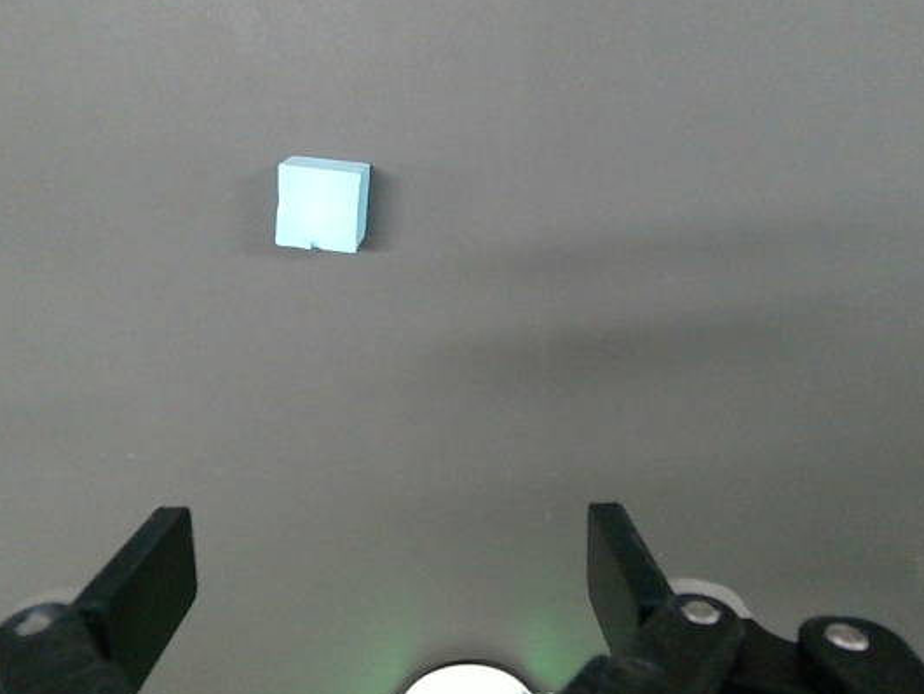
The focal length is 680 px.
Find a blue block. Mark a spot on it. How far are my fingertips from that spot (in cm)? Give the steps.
Where the fingertips would meet: at (393, 549), depth ~ 16.4 cm
Blue block: at (323, 204), depth ~ 49.6 cm
Ahead = object depth - fingertip depth = 49.6 - 16.4 = 33.2 cm
Right of the fingertips ~ -7.2 cm
Down from the fingertips ~ -12.7 cm
Straight-line distance = sqrt(ahead**2 + right**2 + down**2) = sqrt(33.2**2 + (-7.2)**2 + (-12.7)**2) = 36.3 cm
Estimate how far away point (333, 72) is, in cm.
52.2
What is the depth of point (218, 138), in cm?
53.7
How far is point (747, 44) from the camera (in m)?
0.514
